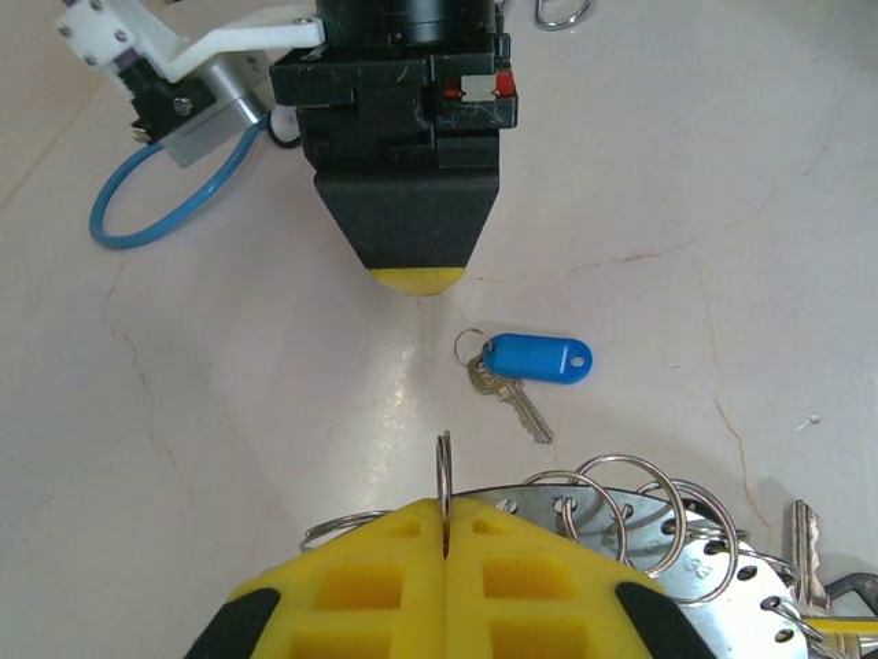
camera depth of the blue tag at (516, 356)	23.6cm
the blue tag at (516, 356) maximum length	4.8cm
width (the blue tag at (516, 356))	1.9cm
viewer distance to the silver key at (489, 383)	24.3cm
